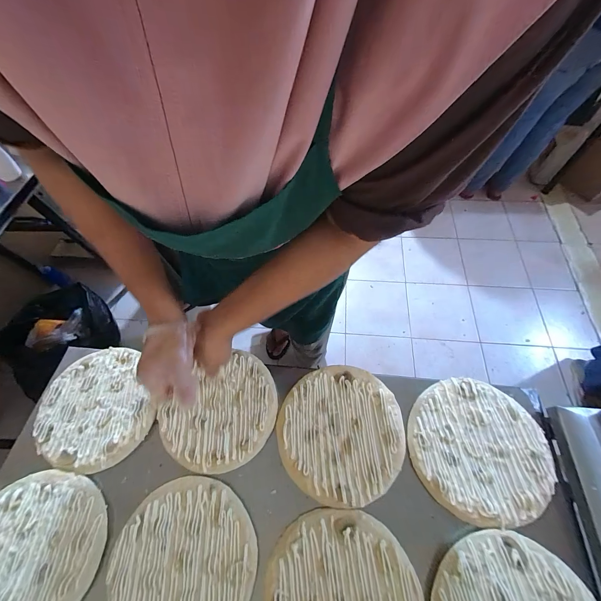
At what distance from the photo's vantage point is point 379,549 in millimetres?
374

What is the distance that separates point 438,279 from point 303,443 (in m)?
1.267

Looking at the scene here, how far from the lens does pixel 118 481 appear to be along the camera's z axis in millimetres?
444

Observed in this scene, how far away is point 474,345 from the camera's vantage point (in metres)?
1.231

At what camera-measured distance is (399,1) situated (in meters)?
0.109

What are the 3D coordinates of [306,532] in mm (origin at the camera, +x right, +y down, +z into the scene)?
(9, 333, 392)

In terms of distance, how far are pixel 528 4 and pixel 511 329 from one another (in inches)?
60.63

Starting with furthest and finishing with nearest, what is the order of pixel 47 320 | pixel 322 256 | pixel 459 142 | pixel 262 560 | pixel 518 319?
pixel 518 319 > pixel 47 320 > pixel 262 560 > pixel 322 256 > pixel 459 142

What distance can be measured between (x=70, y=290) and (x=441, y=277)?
1825 millimetres

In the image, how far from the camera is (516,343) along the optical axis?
4.178 ft

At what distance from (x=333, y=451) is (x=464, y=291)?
4.134ft

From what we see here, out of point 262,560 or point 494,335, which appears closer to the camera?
point 262,560

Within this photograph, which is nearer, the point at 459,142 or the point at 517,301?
the point at 459,142

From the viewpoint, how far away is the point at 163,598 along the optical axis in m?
0.365

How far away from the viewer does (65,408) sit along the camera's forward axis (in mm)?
481

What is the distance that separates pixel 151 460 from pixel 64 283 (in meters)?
1.233

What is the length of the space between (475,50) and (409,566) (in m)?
0.539

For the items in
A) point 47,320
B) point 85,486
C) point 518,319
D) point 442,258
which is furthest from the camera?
point 442,258

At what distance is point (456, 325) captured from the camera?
4.227ft

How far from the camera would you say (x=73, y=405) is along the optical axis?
48.5 centimetres

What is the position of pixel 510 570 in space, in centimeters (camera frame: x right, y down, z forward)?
(27.5, 35.3, 35.7)

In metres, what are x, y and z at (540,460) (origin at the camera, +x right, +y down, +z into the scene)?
(0.357, 0.238, 0.405)

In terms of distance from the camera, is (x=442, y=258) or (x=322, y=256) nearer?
(x=322, y=256)
